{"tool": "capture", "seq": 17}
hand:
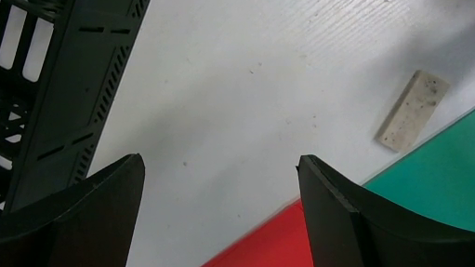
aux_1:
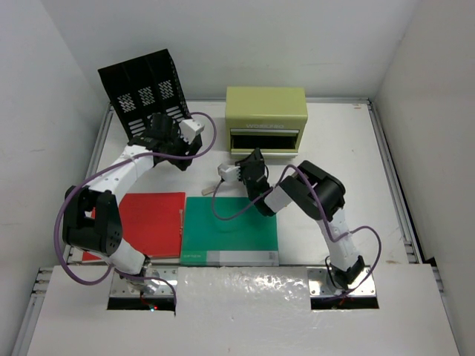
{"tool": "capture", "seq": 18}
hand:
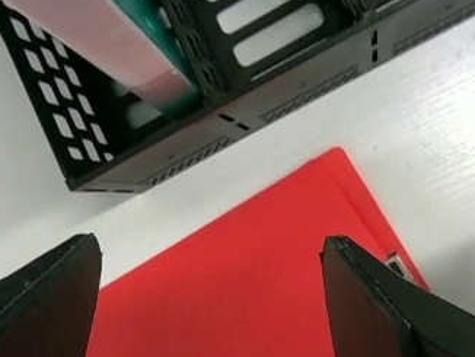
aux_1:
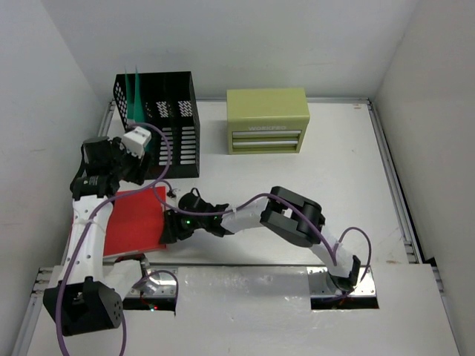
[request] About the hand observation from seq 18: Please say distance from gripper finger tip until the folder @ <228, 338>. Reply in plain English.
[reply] That's about 8 inches.
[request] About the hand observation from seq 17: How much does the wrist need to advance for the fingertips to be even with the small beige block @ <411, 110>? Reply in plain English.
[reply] The small beige block @ <411, 110>: 3 inches.
